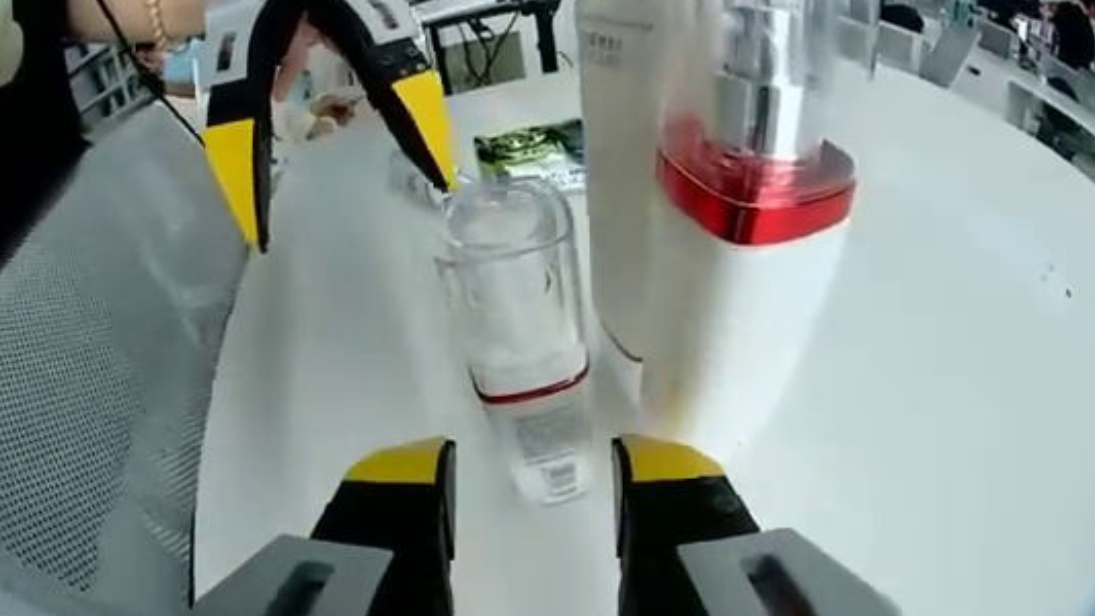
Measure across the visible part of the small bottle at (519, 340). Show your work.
Physical size ≈ 2.6 cm
Endpoints: (462, 347), (583, 334)
Apparent size = √((583 − 462)² + (347 − 334)²) = 122 px
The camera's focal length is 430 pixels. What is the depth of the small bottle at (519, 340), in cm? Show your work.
Distance from the camera = focal length × physical size / apparent size = 430 × 2.6 / 122 = 9.2 cm
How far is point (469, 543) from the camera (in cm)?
13.6
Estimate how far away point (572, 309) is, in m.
0.09
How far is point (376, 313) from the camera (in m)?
0.25
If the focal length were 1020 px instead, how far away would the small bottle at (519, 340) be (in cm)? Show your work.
Distance from the camera = focal length × physical size / apparent size = 1020 × 2.6 / 122 = 21.7 cm
